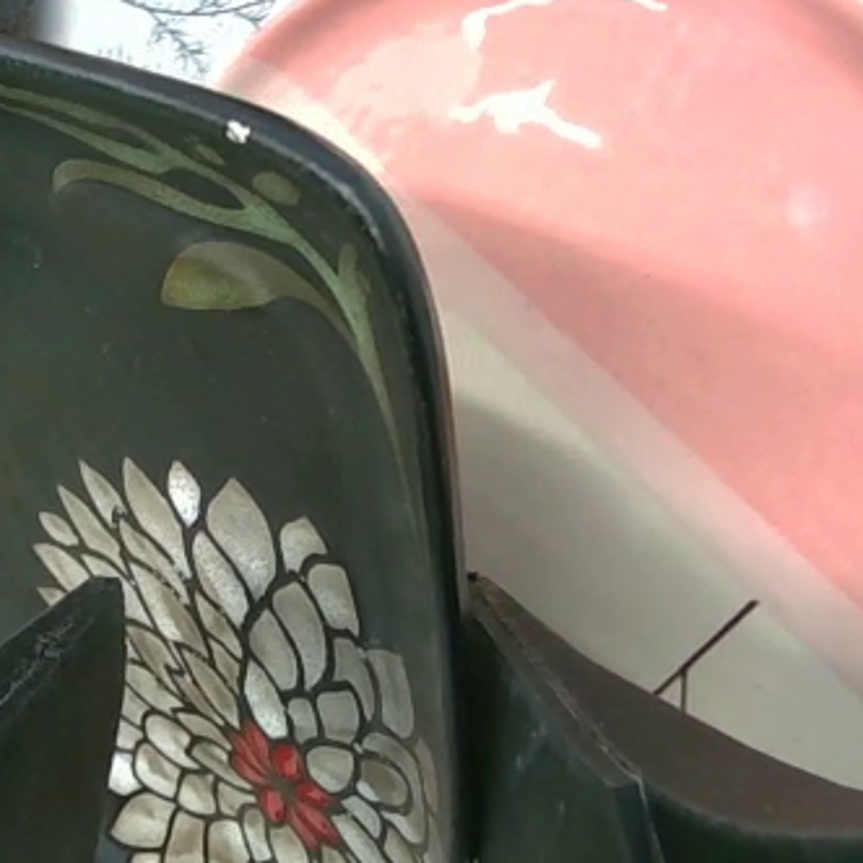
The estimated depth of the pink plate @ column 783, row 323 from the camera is 14.5cm.
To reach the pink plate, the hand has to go right.
